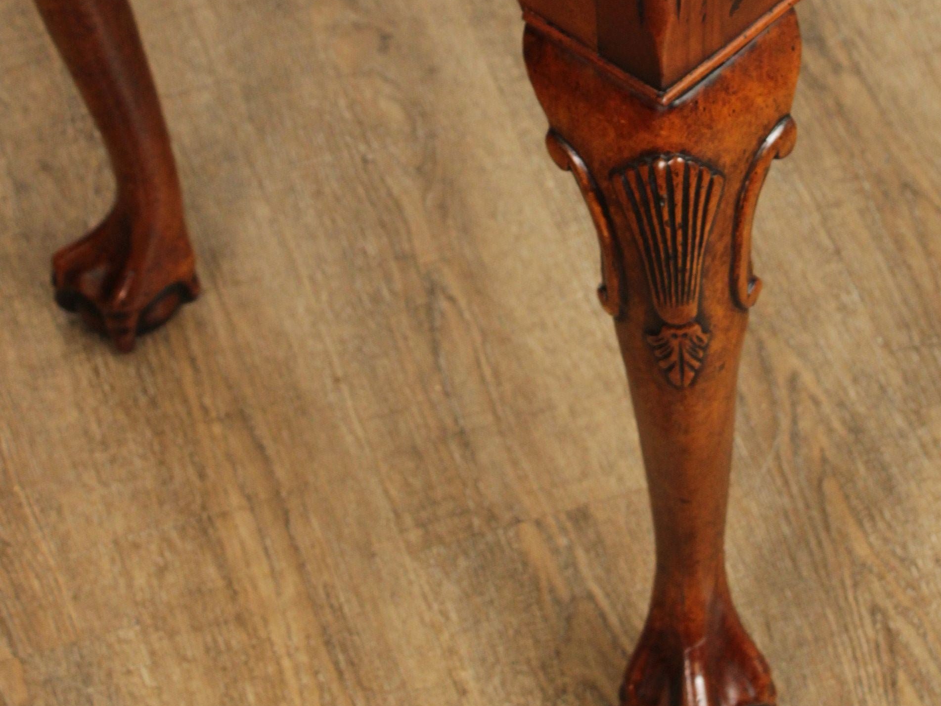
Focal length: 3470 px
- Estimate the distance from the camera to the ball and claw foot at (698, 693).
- The ball and claw foot at (698, 693) sits about 1.77 m away.
